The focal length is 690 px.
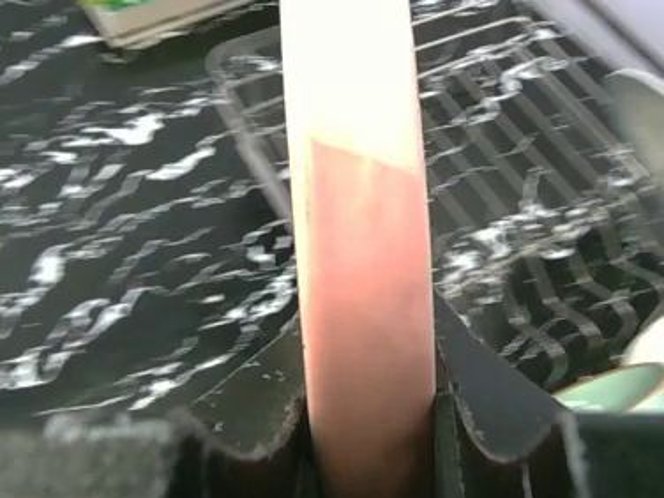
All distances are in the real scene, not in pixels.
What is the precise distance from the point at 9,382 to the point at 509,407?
0.46 m

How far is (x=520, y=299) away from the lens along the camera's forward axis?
0.52m

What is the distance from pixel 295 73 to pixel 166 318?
1.461 ft

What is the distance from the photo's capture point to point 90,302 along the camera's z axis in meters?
0.51

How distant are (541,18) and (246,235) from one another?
15.36 inches

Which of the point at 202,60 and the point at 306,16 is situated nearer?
the point at 306,16

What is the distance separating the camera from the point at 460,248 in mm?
539

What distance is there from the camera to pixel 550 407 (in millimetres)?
79

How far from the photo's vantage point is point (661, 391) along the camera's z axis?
0.35 metres

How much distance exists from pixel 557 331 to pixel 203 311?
0.844 feet

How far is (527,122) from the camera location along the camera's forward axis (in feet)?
2.00

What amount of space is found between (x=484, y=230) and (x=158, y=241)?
0.25 m

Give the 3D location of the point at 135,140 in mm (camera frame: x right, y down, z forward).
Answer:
(-162, -91, 583)

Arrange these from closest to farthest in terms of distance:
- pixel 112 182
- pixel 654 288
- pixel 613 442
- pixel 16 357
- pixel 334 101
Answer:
pixel 613 442
pixel 334 101
pixel 16 357
pixel 654 288
pixel 112 182

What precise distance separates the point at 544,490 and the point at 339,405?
0.150 feet

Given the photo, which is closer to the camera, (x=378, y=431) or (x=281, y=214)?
(x=378, y=431)

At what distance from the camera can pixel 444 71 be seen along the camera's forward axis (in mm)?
639

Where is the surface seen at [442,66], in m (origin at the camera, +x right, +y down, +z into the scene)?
(0.105, -0.174, 0.644)

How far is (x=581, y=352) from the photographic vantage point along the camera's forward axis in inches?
19.51

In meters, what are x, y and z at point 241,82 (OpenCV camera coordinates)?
(-0.080, -0.149, 0.616)

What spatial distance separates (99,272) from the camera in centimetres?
51.8

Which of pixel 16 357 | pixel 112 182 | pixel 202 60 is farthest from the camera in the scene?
pixel 202 60

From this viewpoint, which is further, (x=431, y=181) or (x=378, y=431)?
(x=431, y=181)
